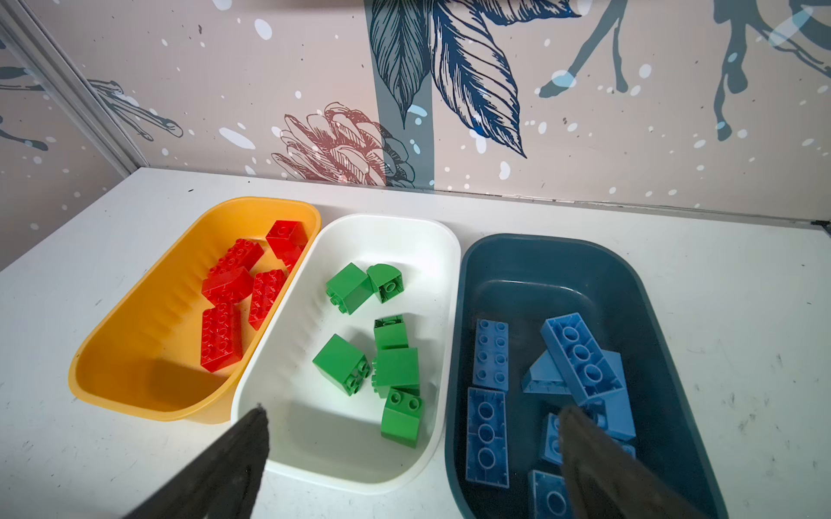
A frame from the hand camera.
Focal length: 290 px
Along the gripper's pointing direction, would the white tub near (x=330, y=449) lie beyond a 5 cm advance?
yes
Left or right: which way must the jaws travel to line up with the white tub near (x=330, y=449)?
For the white tub near (x=330, y=449), it's left.
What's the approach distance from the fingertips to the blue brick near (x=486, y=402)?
Something like 10.7 cm.
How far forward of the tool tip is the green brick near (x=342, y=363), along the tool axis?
Around 13.7 cm to go.
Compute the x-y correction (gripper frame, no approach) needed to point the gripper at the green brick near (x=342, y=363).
It's 6.4 cm to the left and 11.7 cm down.
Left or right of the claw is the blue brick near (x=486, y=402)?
Confirmed: right.
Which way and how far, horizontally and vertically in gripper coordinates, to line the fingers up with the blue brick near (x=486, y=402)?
The in-plane displacement from the gripper axis to the blue brick near (x=486, y=402) amounts to 6.4 cm to the right and 13.0 cm down.
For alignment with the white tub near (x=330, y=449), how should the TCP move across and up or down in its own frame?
To line the gripper up with the white tub near (x=330, y=449) in its own frame, it should move 7.1 cm to the left and 16.9 cm down.
